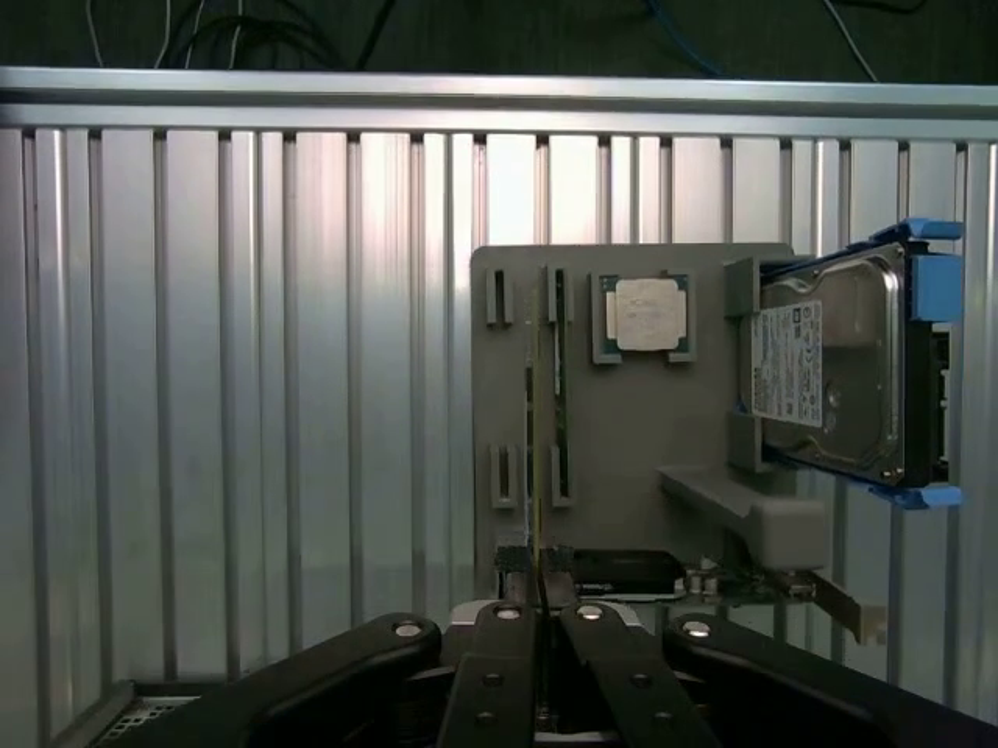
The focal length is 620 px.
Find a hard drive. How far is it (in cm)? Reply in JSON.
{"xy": [844, 393], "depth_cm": 27.7}
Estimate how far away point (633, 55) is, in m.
1.246
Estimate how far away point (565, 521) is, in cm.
38.4
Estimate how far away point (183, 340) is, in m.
0.382
